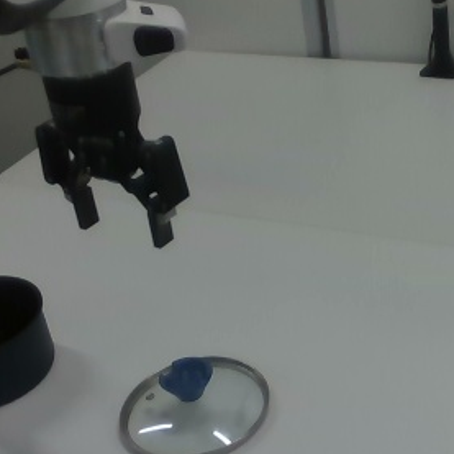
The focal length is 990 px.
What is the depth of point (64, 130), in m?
0.84
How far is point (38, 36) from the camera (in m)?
0.79
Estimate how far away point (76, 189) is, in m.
0.92
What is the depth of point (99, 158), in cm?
85.8
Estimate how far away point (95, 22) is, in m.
0.78
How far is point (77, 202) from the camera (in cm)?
92.3
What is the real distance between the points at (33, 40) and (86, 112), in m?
0.07
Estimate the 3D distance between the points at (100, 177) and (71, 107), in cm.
8.4
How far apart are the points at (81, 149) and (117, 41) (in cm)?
11.5
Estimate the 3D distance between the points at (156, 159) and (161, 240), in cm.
8.6
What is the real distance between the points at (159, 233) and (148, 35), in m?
0.18
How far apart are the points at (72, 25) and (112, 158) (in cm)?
12.5
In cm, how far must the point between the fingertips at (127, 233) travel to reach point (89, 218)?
4.5
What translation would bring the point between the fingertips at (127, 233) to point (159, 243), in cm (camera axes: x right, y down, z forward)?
3.5, 1.0, -3.4
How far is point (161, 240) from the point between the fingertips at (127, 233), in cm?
5.1
